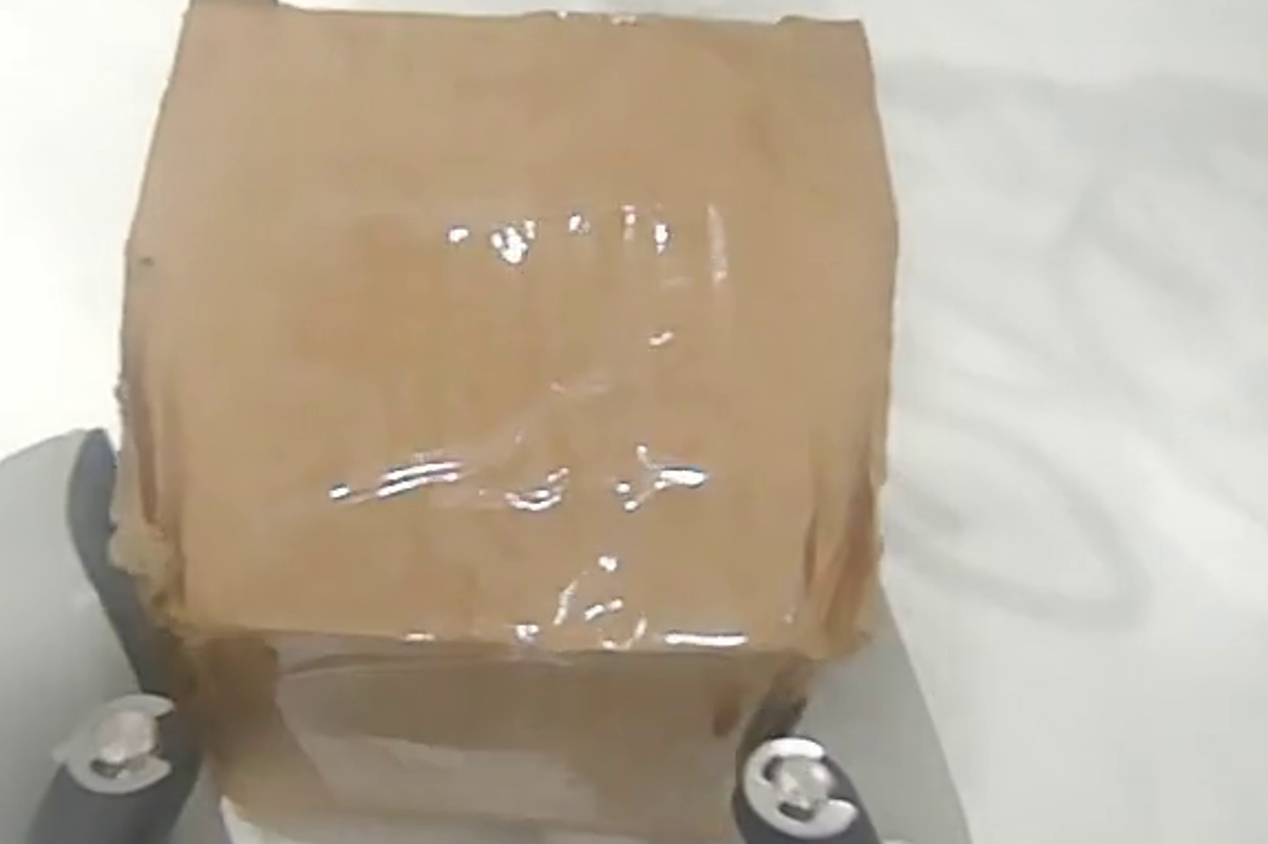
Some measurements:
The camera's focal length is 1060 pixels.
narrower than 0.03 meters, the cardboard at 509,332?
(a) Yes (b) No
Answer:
b
